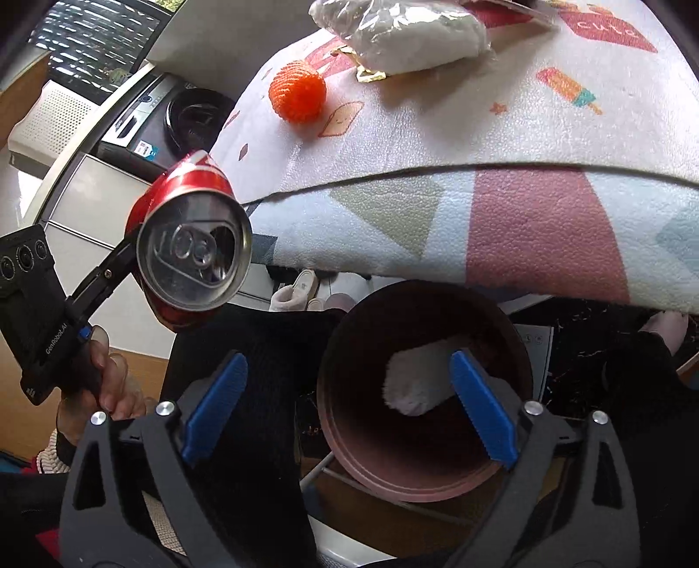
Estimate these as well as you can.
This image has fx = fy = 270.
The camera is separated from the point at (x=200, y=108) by 827 mm.
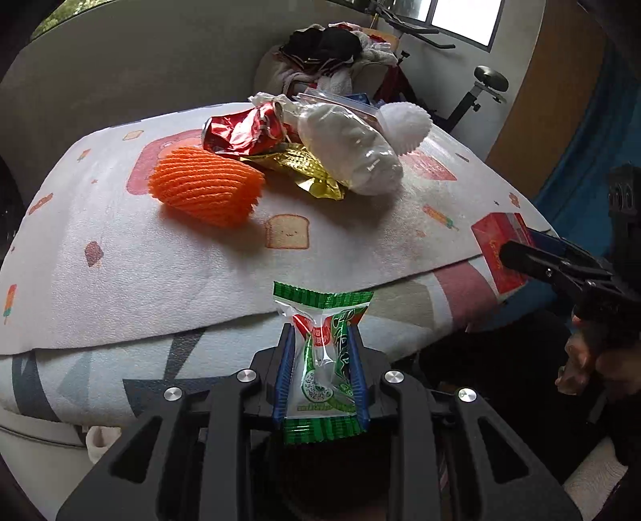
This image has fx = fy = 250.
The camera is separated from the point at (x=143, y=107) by 704 mm.
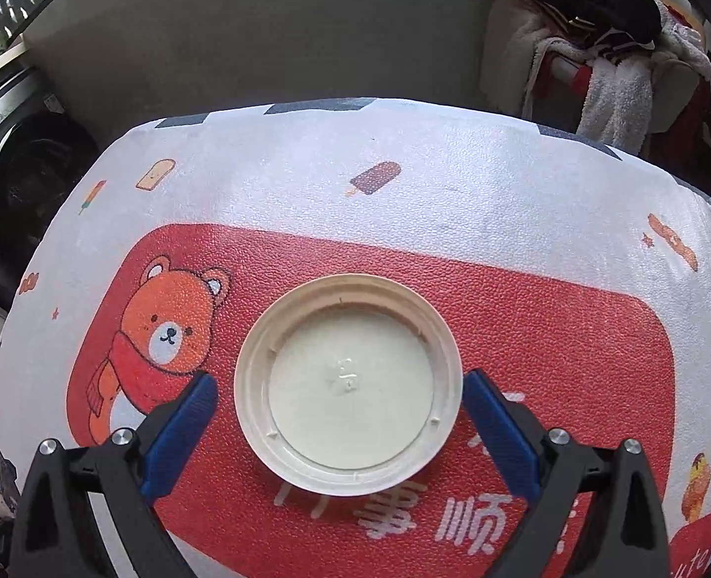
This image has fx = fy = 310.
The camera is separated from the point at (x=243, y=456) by 114 mm.
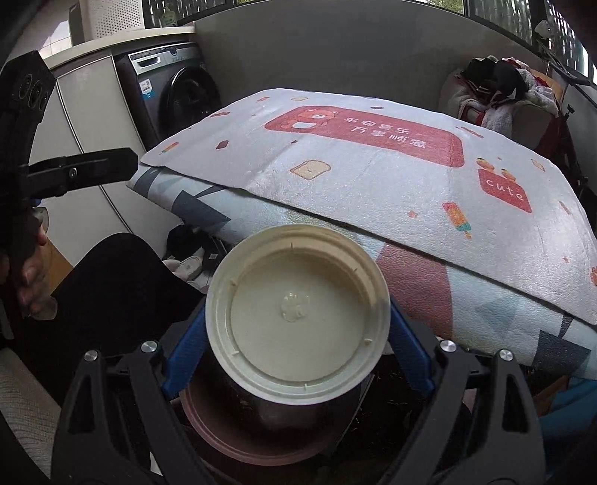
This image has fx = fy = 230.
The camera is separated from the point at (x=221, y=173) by 304 mm.
